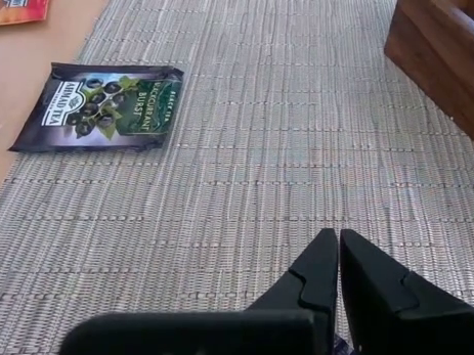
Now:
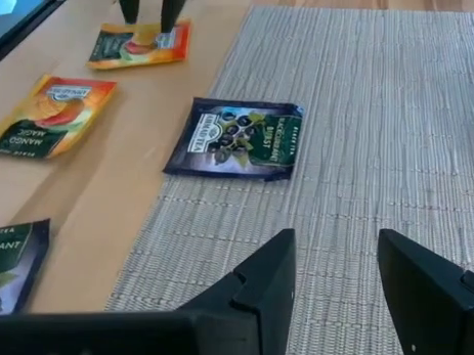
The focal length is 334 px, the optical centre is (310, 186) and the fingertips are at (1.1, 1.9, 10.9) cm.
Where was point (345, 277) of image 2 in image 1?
[221, 246]
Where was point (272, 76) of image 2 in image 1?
[151, 37]
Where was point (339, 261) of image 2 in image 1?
[215, 230]
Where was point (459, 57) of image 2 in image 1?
[353, 12]
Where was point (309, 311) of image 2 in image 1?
[180, 285]
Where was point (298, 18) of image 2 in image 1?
out of view
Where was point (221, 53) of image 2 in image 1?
[91, 13]
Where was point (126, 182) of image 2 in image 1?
out of view
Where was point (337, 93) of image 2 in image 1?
[223, 53]
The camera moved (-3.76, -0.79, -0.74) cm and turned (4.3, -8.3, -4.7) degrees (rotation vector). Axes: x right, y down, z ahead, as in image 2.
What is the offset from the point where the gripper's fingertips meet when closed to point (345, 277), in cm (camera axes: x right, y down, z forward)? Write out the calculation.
Same point in image 1: (221, 246)
Lens distortion: small
Corrected for the turn = (221, 246) rotated by (-4.3, 8.3, 4.7) degrees = (265, 265)
Disparity in x = 265 − 345 = -80 px
Pixels from centre = 265 − 310 = -45 px
Depth = (focal length × move right − pixels from centre × move ahead) / disparity = (334 × (-3.76) − (-45) × (-0.74)) / (-80) = (-1255.84 − 33.3) / (-80) = -1289.14 / (-80) = 16.1 cm
Right of the camera = (x − centre x) × depth / focal length = (345 − 310) × 16.1 / 334 = 1.7 cm
Down from the camera = (y − centre y) × depth / focal length = (277 − 186) × 16.1 / 334 = 4.4 cm
From the fingertips = (right, down, depth) − fingertips = (1.7, 4.4, 16.1) − (1.1, 1.9, 10.9) = (0.6, 2.5, 5.2) cm
Between the fingers? no
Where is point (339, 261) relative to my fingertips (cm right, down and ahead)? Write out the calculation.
Same point in image 1: (215, 230)
Lens distortion: small
Corrected for the turn = (215, 230) rotated by (-4.3, 8.3, 4.7) degrees = (261, 248)
Disparity in x = 261 − 339 = -78 px
Pixels from centre = 261 − 310 = -49 px
Depth = (focal length × move right − pixels from centre × move ahead) / disparity = (334 × (-3.76) − (-49) × (-0.74)) / (-78) = (-1255.84 − 36.26) / (-78) = -1292.1 / (-78) = 16.6 cm
Right of the camera = (x − centre x) × depth / focal length = (339 − 310) × 16.6 / 334 = 1.4 cm
Down from the camera = (y − centre y) × depth / focal length = (261 − 186) × 16.6 / 334 = 3.7 cm
From the fingertips = (right, down, depth) − fingertips = (1.4, 3.7, 16.6) − (1.1, 1.9, 10.9) = (0.3, 1.8, 5.7) cm
Between the fingers? no
